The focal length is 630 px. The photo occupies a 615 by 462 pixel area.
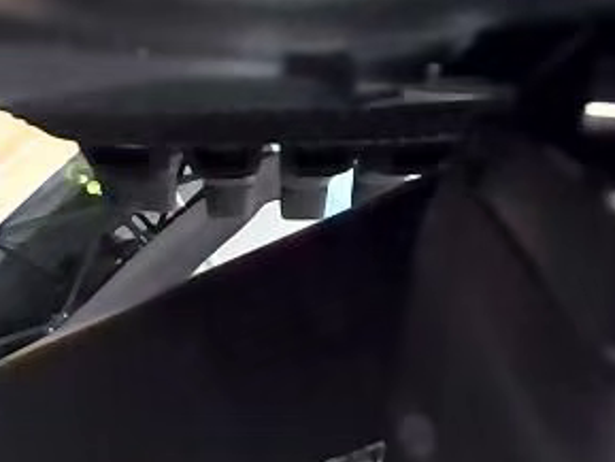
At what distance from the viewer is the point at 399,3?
5.5 centimetres

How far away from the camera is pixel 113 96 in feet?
0.219

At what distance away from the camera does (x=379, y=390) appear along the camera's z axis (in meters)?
0.104

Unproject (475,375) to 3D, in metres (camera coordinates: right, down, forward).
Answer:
(0.016, 0.014, 0.063)

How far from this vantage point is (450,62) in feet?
0.209

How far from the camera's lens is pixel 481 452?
6.3 centimetres

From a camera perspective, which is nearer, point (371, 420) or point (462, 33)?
point (462, 33)

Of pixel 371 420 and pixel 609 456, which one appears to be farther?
pixel 371 420

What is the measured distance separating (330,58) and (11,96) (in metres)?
0.034

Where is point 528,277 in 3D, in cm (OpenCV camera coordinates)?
(2.0, 0.4, 5.8)

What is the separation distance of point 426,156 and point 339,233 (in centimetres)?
1.8

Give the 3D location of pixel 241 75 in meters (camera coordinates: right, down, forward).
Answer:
(-0.007, -0.015, 0.063)

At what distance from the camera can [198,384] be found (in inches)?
4.18

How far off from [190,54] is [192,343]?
0.201 feet

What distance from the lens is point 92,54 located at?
60mm

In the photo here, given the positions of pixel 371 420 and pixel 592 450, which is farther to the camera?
pixel 371 420

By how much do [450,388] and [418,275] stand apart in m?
0.014

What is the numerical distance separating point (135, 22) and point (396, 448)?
0.178 feet

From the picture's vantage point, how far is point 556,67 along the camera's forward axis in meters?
0.061

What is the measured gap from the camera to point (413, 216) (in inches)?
3.83

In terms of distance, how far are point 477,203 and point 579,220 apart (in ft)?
0.037
